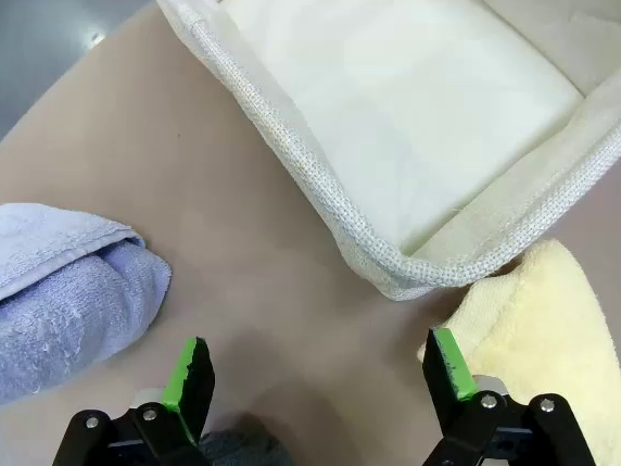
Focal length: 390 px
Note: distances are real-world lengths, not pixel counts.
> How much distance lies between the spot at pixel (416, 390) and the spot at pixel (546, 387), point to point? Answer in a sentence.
The distance is about 9.2 cm.
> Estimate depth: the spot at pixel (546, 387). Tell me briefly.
Depth: 15.2 cm.
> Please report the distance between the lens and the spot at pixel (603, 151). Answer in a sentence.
It's roughly 10.3 cm from the lens.
